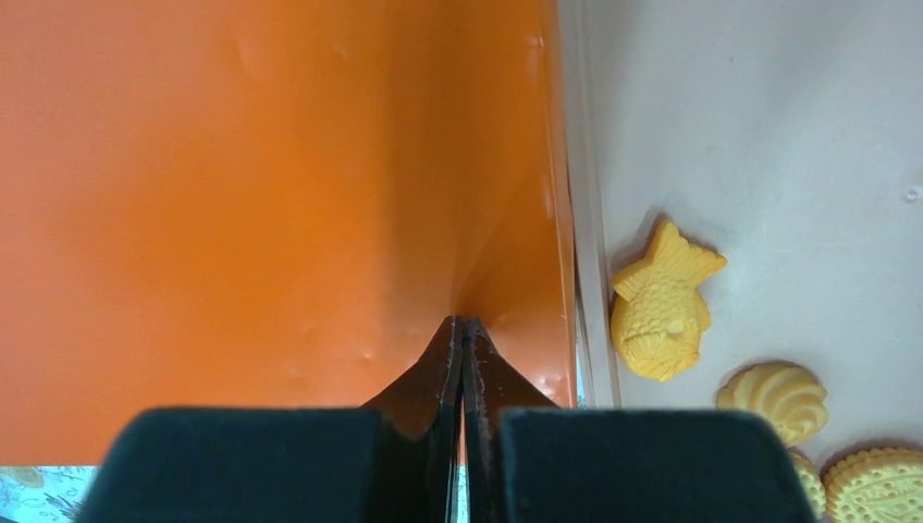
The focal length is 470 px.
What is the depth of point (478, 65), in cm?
12.7
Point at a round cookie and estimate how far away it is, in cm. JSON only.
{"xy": [876, 485], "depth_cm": 19.4}
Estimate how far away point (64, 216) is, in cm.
15.8
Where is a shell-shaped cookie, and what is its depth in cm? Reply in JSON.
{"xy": [775, 399], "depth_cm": 18.7}
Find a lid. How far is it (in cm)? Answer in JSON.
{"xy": [272, 185], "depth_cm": 14.6}
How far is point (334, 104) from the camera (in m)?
0.135
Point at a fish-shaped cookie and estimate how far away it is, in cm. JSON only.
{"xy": [659, 311], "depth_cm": 17.6}
